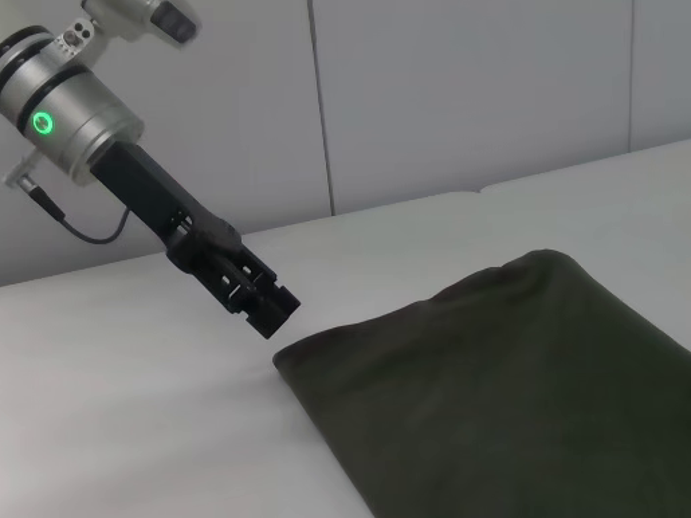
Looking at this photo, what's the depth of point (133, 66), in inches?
It's about 30.4 inches away.
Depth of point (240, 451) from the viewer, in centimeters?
It's roughly 47.6 centimeters from the lens.
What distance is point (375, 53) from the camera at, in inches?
Roughly 32.8 inches from the viewpoint.
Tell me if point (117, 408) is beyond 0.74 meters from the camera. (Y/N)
N.
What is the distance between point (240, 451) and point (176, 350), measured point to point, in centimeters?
Just about 15.5 centimeters.
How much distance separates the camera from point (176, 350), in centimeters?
Depth: 60.9 centimeters.
